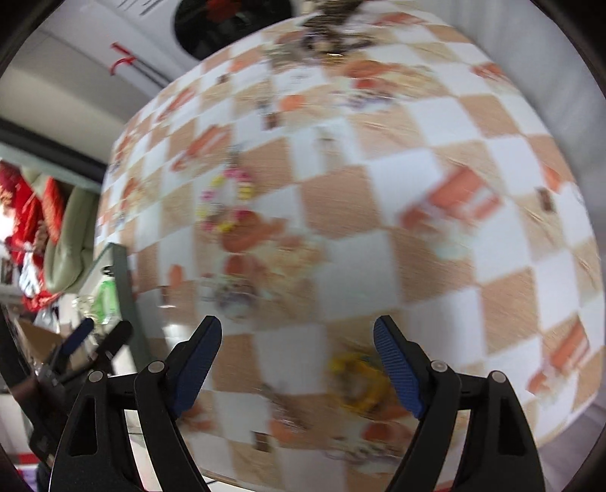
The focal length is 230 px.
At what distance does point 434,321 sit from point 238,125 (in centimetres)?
29.8

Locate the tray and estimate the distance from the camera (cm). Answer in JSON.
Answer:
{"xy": [121, 273], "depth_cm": 27.3}

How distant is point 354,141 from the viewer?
7.76 inches

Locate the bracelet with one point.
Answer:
(227, 203)

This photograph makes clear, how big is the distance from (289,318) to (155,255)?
205mm

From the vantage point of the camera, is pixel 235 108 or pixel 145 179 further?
pixel 145 179

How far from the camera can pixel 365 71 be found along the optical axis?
20.3 centimetres

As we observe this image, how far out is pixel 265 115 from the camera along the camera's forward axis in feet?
0.787

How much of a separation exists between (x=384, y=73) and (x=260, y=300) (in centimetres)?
28.9

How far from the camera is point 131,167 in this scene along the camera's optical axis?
343 mm

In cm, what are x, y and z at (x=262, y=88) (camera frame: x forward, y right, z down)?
(25.1, -4.7, -22.9)

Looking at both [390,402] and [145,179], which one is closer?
[390,402]

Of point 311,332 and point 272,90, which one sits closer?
point 311,332

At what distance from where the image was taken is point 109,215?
35.2 centimetres

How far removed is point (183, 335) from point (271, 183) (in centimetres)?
19.3

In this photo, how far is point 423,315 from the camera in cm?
15.7

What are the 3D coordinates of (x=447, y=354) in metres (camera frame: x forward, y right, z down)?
(0.144, 0.118, 0.075)

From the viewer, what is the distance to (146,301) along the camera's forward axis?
26.8cm

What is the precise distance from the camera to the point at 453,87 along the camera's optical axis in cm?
16.4
